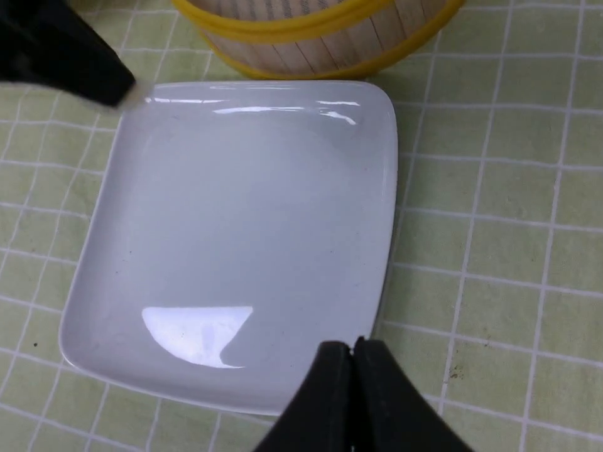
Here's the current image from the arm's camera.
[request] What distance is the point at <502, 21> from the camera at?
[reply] ~39.6 cm
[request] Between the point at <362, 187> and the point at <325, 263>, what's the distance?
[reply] ~5.8 cm
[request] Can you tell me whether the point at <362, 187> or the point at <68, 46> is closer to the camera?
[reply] The point at <68, 46>
